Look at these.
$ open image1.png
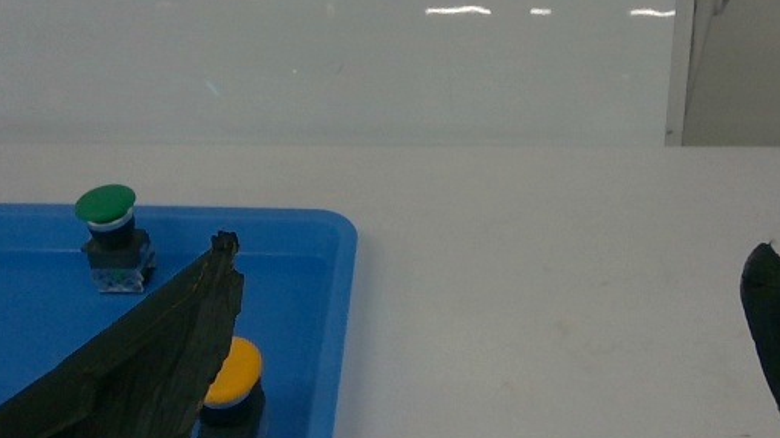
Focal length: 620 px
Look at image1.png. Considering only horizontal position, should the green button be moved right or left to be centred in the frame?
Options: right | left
right
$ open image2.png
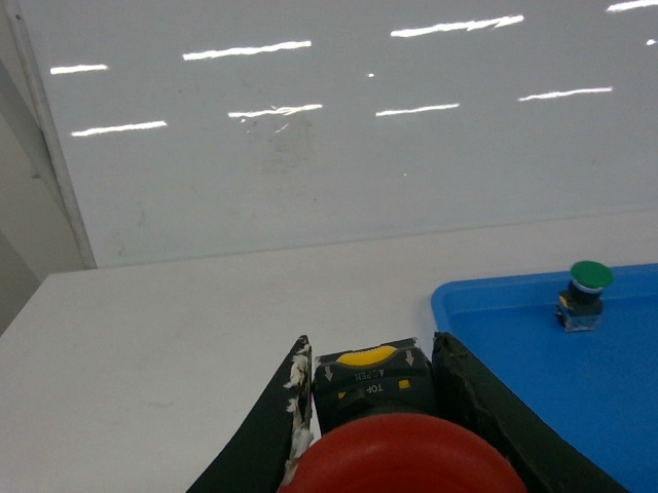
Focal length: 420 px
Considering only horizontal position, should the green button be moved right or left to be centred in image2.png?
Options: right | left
left
